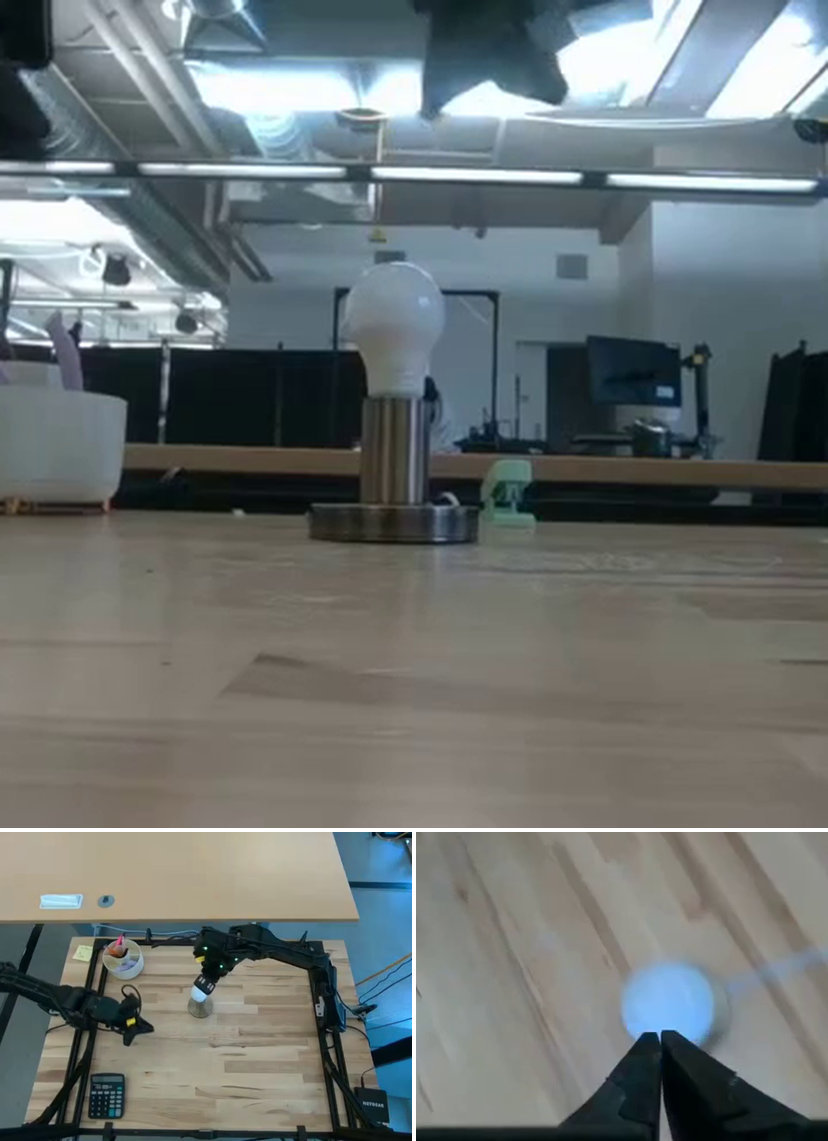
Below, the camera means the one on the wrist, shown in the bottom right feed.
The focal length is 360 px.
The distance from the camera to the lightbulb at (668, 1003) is 211 mm.
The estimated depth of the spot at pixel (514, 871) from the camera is 413 mm.
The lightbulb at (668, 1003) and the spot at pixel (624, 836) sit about 247 mm from each other.
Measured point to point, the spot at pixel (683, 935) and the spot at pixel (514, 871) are 206 mm apart.
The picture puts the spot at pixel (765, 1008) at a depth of 344 mm.
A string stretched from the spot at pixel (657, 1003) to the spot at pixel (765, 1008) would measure 175 mm.
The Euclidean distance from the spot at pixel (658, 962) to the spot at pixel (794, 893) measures 146 mm.
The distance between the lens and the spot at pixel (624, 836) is 389 mm.
